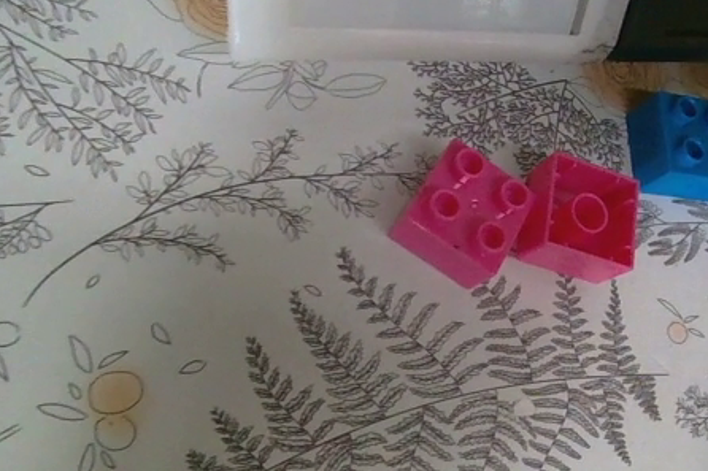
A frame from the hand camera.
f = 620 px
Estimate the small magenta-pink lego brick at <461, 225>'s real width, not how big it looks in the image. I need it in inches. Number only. 1.2
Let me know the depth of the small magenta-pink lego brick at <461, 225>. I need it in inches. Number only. 7.0
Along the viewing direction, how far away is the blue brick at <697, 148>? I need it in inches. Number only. 8.4
